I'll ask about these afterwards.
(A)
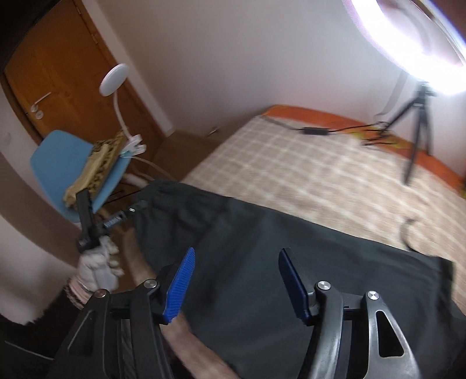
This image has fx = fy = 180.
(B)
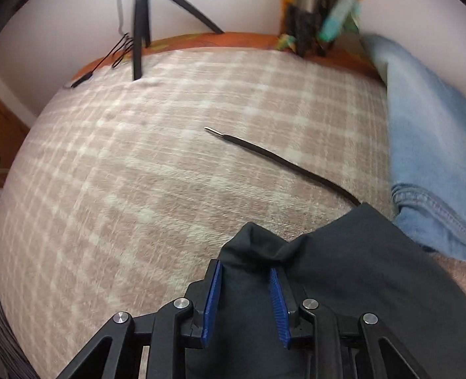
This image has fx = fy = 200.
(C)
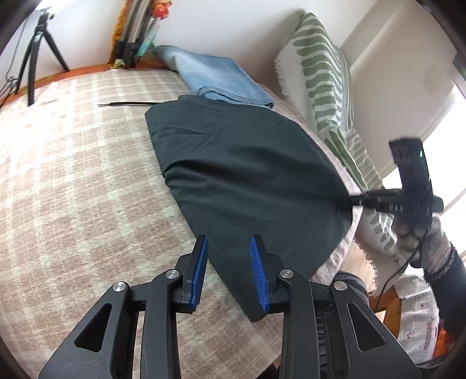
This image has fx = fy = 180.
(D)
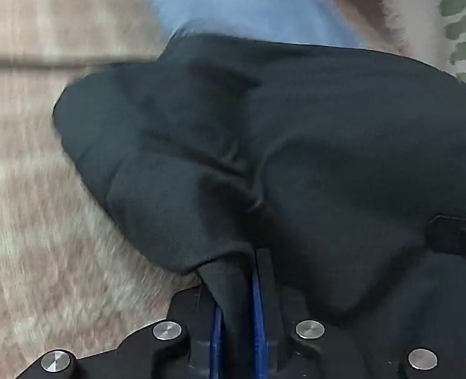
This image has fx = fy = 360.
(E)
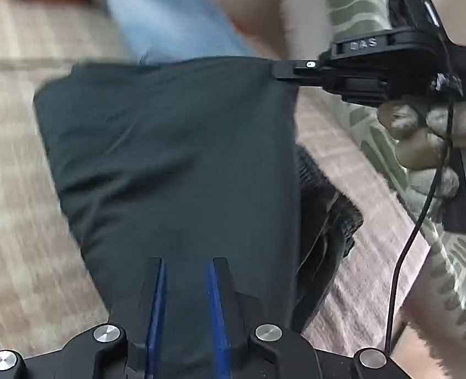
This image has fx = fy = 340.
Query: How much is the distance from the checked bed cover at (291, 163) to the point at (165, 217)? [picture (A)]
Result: I get 28.8 centimetres.
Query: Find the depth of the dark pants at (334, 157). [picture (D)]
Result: Approximately 16.0 centimetres.
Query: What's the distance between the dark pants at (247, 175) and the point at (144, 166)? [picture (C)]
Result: Around 11.7 centimetres.
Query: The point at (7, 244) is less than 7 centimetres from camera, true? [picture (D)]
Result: No.
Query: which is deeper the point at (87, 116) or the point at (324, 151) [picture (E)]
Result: The point at (324, 151) sits farther back.
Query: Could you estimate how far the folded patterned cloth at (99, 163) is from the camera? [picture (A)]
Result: I'd estimate 55.1 centimetres.
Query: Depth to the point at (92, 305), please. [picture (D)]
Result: Close to 14.9 centimetres.
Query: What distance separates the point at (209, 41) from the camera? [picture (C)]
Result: I'd say 41.4 centimetres.
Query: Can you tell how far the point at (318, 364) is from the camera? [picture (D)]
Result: 7.0 centimetres from the camera.
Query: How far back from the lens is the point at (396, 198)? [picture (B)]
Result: Estimated at 10.6 centimetres.
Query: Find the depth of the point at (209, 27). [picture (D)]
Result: Depth: 23.2 centimetres.
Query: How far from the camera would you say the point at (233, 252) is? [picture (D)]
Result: I'd estimate 10.6 centimetres.
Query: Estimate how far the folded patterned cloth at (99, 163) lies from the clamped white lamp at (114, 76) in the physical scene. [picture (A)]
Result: About 38.3 centimetres, straight-line.
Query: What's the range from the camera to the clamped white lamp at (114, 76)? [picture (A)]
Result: About 29.1 centimetres.
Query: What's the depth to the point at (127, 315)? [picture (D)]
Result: 15.3 centimetres from the camera.
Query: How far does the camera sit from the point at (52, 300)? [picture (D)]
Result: About 14.2 centimetres from the camera.
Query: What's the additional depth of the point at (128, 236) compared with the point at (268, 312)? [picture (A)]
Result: 21.2 centimetres, approximately.
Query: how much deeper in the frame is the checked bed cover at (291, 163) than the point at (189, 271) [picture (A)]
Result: Estimated 24.7 centimetres.
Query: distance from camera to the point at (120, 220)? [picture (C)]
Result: Roughly 14.2 centimetres.
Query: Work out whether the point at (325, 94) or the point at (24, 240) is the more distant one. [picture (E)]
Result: The point at (325, 94).
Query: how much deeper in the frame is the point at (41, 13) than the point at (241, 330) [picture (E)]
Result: Around 27.0 centimetres, I think.
